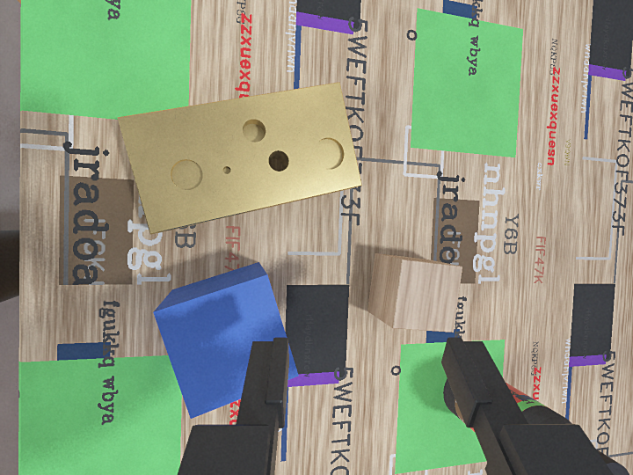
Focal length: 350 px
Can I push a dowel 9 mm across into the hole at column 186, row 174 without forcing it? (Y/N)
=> Y
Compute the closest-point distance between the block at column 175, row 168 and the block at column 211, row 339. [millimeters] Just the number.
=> 34
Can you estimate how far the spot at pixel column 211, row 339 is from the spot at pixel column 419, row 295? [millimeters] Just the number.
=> 126
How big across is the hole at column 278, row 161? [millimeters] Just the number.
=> 12
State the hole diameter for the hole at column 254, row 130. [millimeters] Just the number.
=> 13
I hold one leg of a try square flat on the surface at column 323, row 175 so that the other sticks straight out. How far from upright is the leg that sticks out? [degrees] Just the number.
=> 0
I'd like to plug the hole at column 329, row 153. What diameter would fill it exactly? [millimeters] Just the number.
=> 19
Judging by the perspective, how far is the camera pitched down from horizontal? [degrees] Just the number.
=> 76
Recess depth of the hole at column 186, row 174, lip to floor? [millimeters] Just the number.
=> 4
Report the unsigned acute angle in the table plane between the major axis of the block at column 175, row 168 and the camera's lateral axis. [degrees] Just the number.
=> 13
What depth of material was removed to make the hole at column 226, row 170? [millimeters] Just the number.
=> 7
